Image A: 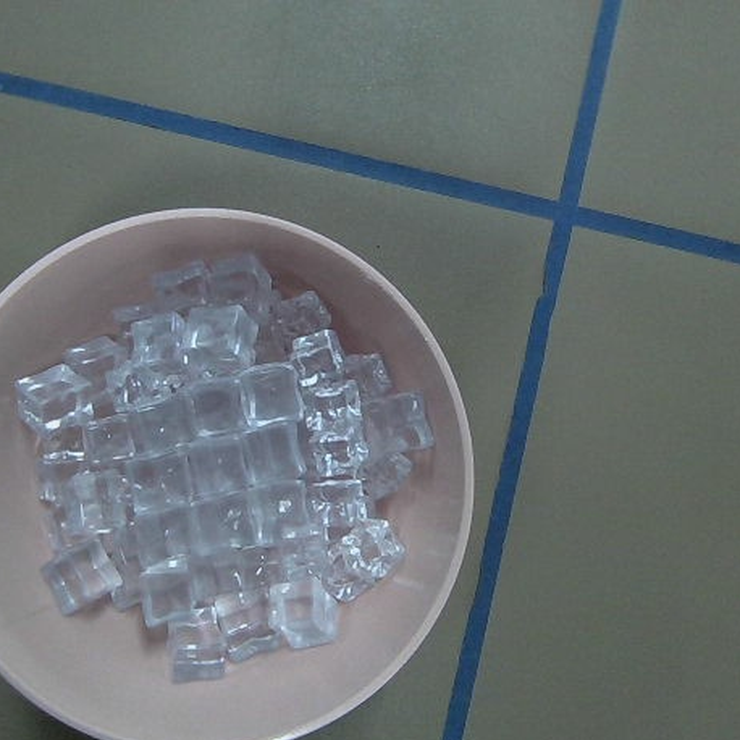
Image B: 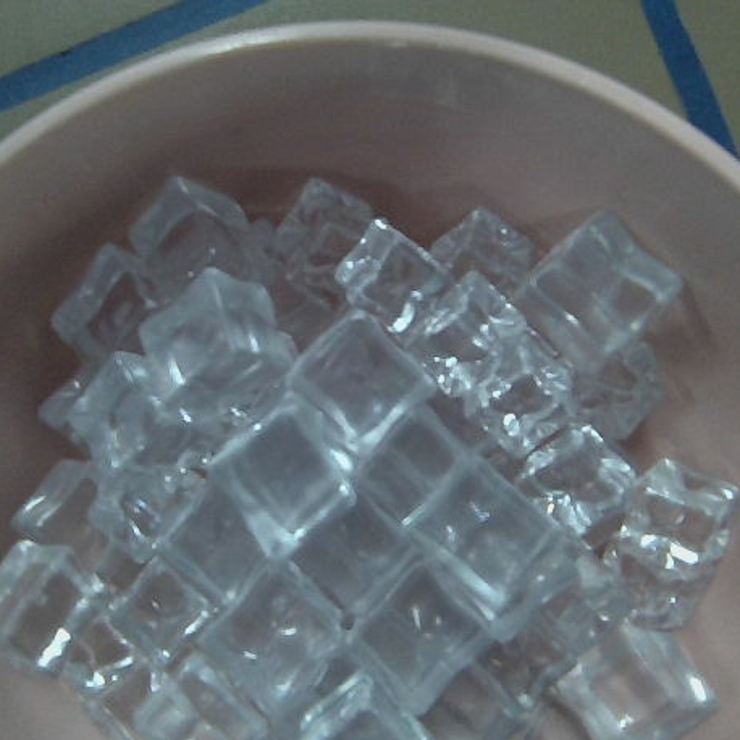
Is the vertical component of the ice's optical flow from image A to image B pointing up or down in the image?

Up

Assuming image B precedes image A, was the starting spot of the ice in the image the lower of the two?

No

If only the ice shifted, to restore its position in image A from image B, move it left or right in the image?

Left

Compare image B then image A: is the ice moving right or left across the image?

Left

